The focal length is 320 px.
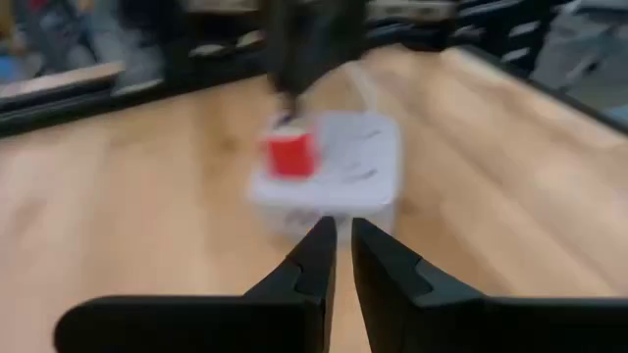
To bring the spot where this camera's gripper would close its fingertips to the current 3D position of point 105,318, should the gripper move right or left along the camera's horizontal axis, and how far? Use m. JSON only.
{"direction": "left", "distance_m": 0.032}

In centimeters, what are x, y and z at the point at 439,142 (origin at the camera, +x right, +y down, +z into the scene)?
(11.4, -3.4, 29.5)

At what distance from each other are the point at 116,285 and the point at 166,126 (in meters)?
0.194

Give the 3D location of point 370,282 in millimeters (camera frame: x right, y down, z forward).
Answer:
(14, 27, 81)

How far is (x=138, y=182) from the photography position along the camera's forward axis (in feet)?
0.947

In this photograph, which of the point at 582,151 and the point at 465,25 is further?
the point at 465,25

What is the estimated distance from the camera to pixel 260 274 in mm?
213

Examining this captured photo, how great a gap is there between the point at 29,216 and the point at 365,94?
0.344 m

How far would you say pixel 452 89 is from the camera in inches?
14.14

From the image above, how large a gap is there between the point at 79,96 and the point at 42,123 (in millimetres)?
51

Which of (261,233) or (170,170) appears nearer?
(261,233)

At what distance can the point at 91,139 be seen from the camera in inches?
13.70

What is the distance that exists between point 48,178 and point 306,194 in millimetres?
275

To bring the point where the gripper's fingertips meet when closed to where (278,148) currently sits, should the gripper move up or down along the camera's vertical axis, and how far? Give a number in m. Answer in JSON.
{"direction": "up", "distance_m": 0.038}

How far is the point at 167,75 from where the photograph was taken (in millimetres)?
398

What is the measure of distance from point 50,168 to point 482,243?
397 mm

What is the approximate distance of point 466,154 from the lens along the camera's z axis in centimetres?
27.9

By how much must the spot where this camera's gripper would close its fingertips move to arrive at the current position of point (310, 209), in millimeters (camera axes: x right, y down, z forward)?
(-14, 0, 91)

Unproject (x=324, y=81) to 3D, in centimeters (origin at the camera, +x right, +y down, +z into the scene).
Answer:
(1.0, -12.2, 39.8)

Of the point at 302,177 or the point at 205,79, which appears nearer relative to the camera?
the point at 302,177

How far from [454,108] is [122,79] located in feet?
1.325

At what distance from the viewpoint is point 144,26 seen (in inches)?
14.19

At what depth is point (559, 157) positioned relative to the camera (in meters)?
0.265

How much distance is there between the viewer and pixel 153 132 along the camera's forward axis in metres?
0.346

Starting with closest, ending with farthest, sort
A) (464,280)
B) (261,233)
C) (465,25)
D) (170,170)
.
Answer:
(464,280) → (261,233) → (170,170) → (465,25)

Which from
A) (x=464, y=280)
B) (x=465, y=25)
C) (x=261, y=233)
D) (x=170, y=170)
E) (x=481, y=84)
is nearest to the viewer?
(x=464, y=280)

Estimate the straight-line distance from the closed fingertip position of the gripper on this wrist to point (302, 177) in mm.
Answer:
100
